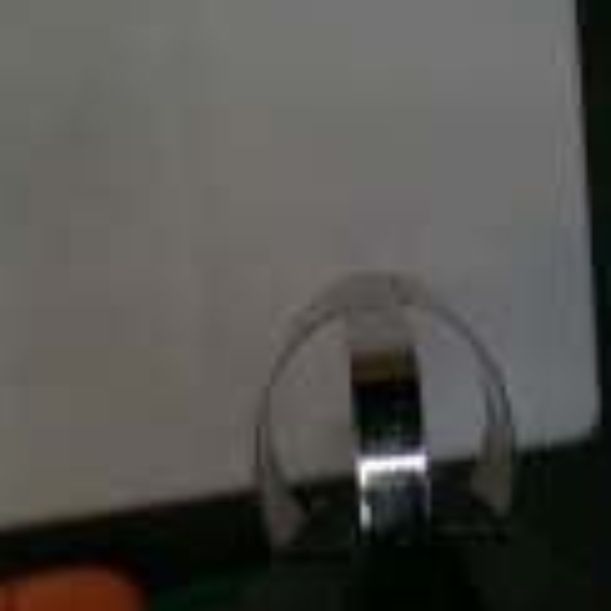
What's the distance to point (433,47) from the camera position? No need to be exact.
9 in
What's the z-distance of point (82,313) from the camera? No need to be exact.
10 in
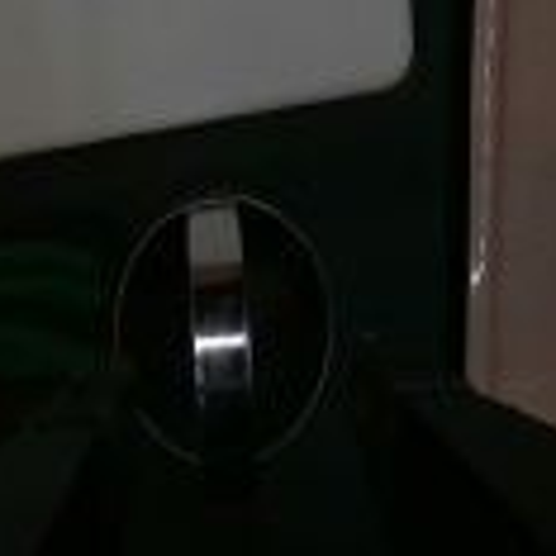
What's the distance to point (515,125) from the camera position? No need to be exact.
8 in
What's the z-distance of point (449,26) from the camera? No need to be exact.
8 in
